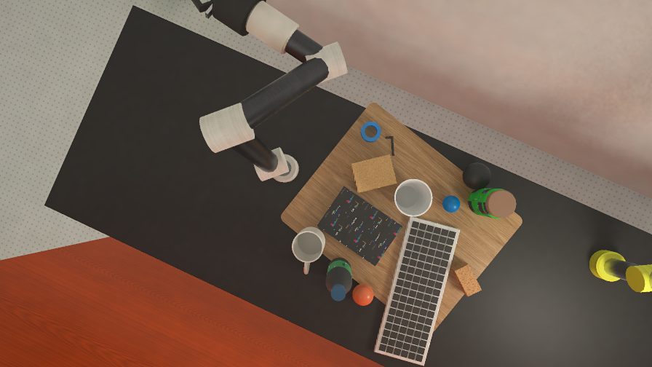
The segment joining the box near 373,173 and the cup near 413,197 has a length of 12.8 cm.
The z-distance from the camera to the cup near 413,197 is 99.2 cm.
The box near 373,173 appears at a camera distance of 95.7 cm.
